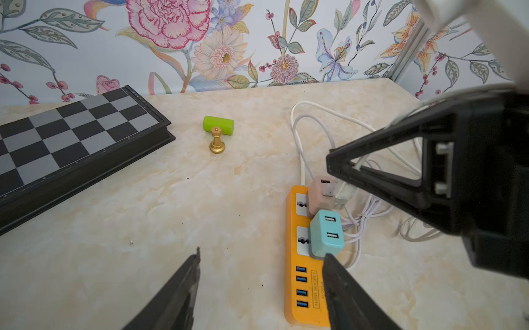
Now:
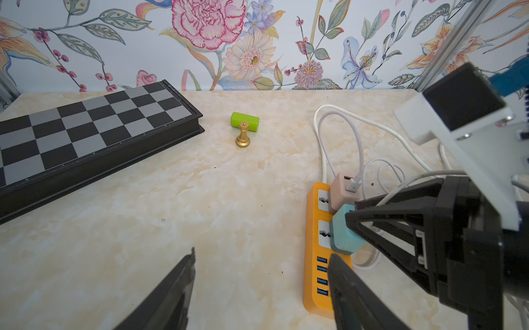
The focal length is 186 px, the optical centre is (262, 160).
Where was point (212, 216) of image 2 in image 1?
[186, 232]
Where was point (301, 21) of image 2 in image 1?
[271, 15]
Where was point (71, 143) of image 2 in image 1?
[15, 168]
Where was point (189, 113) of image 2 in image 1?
[156, 121]
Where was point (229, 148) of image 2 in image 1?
[203, 156]
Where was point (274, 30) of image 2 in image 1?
[244, 25]
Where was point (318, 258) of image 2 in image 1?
[297, 268]
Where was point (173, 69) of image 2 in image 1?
[138, 72]
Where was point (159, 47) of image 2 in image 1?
[117, 49]
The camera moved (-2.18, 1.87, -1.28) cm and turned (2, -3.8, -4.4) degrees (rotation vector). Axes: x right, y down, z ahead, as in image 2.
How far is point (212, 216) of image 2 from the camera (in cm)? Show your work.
Same point in image 1: (186, 232)
Lens distortion: small
Corrected for the turn = (186, 232) rotated by (-2, 3.8, 4.4) degrees = (194, 232)
Disparity in x = 194 − 212 = -18 px
Pixels from centre = 194 − 262 = -68 px
Depth = (focal length × move right − pixels from centre × move ahead) ÷ disparity = (186 × (-2.18) − (-68) × (-1.28)) ÷ (-18) = (-405.48 − 87.04) ÷ (-18) = -492.52 ÷ (-18) = 27.4 cm
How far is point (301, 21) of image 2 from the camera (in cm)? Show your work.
Same point in image 1: (271, 15)
Lens distortion: small, but non-square pixels can throw off triangulation
Depth by eye ≈ 46.3 cm
